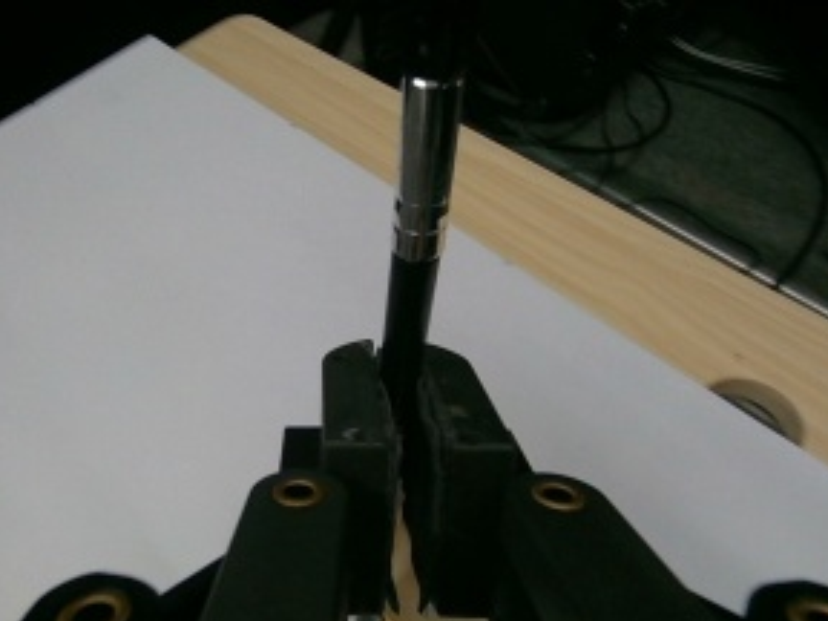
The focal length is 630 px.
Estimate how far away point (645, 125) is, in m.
1.269
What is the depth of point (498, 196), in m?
0.427
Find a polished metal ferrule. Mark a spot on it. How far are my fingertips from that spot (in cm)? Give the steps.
Where the fingertips would meet: pixel (376, 381), depth: about 11.2 cm
Polished metal ferrule: pixel (432, 96), depth: about 6.9 cm
Ahead = object depth - fingertip depth = 6.9 - 11.2 = -4.3 cm
Right of the fingertips: about 0.3 cm
Down from the fingertips: about -3.4 cm
Straight-line distance = sqrt(ahead^2 + right^2 + down^2) = sqrt((-4.3)^2 + 0.3^2 + (-3.4)^2) = 5.5 cm
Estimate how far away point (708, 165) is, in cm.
119.1
